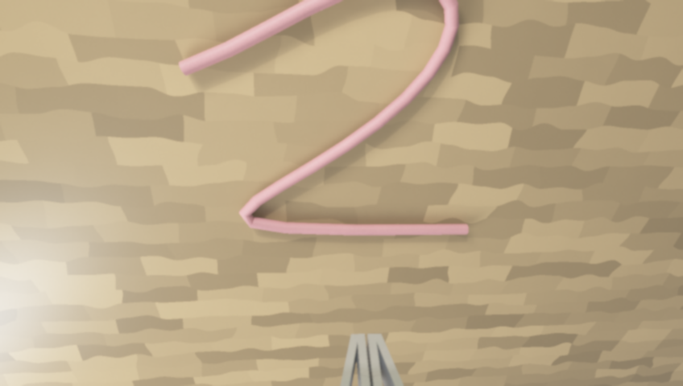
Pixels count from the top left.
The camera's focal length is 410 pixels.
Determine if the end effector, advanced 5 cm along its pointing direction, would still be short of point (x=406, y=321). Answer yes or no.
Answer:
yes
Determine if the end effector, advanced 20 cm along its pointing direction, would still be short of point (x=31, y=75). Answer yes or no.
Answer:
no
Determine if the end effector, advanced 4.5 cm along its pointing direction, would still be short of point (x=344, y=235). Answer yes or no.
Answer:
yes
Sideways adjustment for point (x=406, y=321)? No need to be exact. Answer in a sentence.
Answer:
With respect to the gripper tips, the lateral displacement of point (x=406, y=321) is 4 cm to the right.
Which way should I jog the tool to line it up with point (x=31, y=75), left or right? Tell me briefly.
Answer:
Relative to my fingers, point (x=31, y=75) is on my left.
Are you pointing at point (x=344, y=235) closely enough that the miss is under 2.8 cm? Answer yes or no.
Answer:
no
